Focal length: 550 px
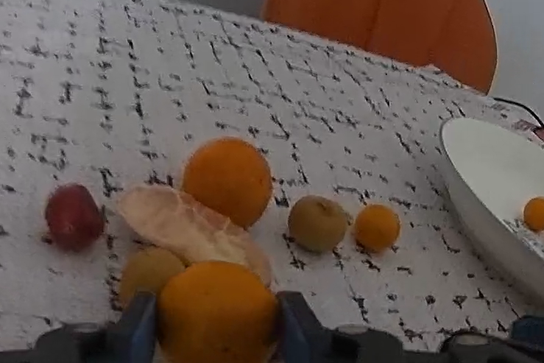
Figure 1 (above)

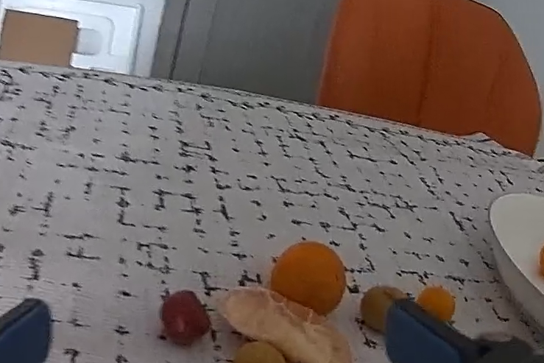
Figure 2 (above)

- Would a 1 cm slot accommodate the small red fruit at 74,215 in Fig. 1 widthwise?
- Nope
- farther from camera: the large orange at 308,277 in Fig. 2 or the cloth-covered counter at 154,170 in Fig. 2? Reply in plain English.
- Of the large orange at 308,277 in Fig. 2 and the cloth-covered counter at 154,170 in Fig. 2, the more distant from the viewpoint is the cloth-covered counter.
